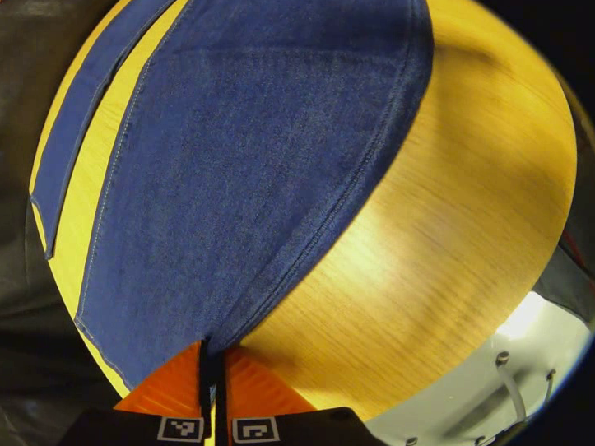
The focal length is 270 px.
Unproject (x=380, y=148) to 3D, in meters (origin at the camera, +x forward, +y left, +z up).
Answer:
(0.098, -0.035, 0.033)

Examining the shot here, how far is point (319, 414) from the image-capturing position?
2.49 inches

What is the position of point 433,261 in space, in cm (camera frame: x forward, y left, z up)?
(9.2, -5.4, -1.5)

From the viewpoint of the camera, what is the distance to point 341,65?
102 millimetres

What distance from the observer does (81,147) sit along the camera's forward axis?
0.764 ft

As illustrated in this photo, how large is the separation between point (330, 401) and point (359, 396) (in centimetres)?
1.6

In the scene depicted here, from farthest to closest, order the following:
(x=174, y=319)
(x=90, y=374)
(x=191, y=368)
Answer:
(x=90, y=374)
(x=174, y=319)
(x=191, y=368)

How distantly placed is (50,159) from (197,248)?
418 millimetres

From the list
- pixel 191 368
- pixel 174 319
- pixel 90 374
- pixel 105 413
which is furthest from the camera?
pixel 90 374

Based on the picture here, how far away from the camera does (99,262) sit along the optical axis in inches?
7.35

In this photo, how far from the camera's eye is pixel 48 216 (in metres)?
0.28

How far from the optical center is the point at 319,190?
109 millimetres

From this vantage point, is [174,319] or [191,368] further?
[174,319]

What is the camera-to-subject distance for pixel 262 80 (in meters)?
0.12

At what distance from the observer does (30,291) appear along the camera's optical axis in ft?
1.41

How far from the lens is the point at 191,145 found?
13.9 centimetres

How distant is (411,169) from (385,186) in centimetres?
1.4

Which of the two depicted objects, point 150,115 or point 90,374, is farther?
point 90,374

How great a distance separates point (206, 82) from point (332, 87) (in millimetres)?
81

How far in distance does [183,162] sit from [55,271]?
0.36 metres

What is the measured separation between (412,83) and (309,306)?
11.8 centimetres

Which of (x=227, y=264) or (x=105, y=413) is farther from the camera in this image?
(x=227, y=264)

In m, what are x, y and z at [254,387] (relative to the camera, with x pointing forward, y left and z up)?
(0.086, 0.012, -0.074)
